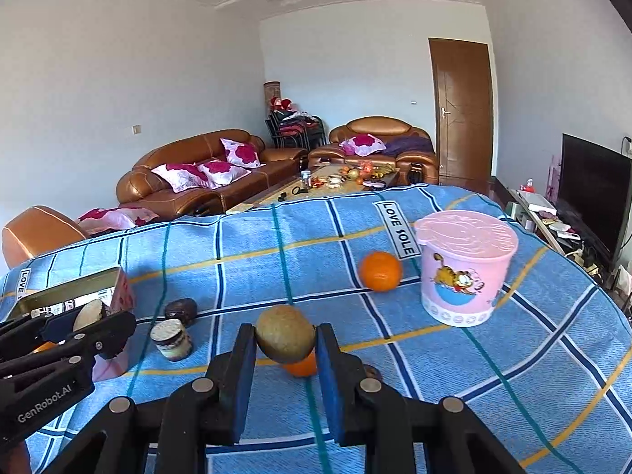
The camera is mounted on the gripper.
### From this photo, how wide is the brown round fruit at (285, 335)? (in cm) No need to be exact. Number only.
2

### Which one is deeper in the image, the pink cup or the brown round fruit at (285, 335)?
pink cup

